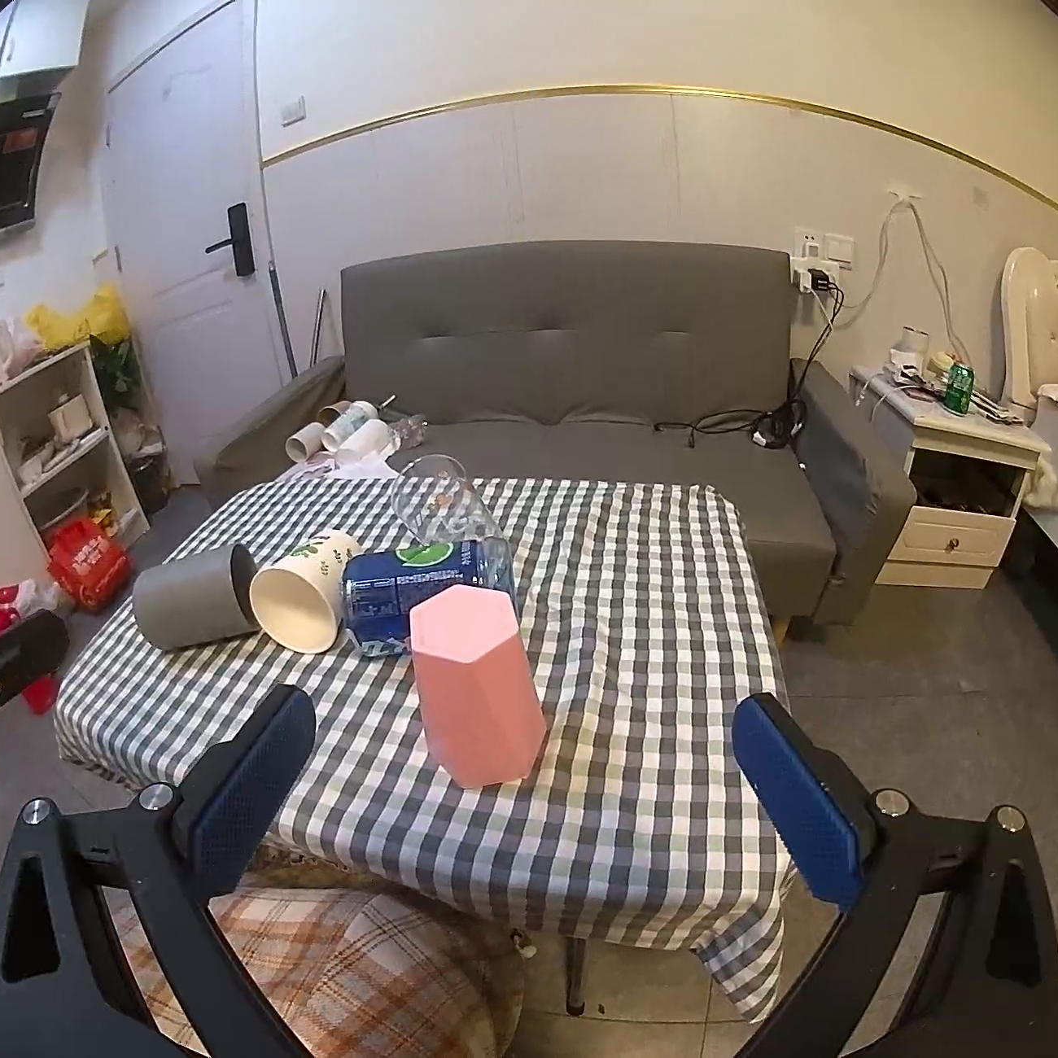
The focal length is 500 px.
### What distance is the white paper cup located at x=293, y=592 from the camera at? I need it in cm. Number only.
33.2

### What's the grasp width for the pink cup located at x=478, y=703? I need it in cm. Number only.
5.3

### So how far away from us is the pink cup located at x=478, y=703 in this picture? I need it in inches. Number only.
8.5

